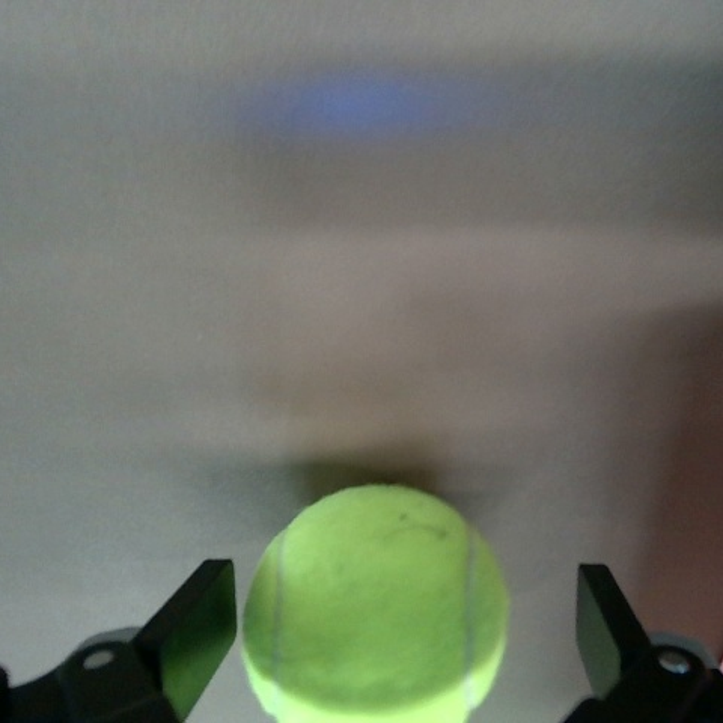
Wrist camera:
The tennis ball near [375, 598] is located 0.037m from the end effector's fingertips.
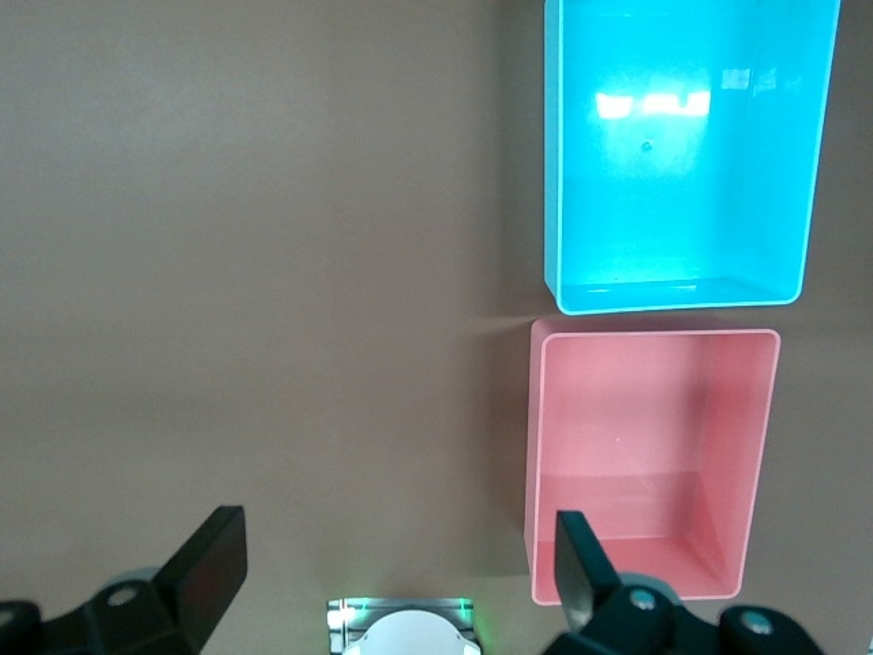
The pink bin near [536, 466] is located 0.418m from the end effector's fingertips.
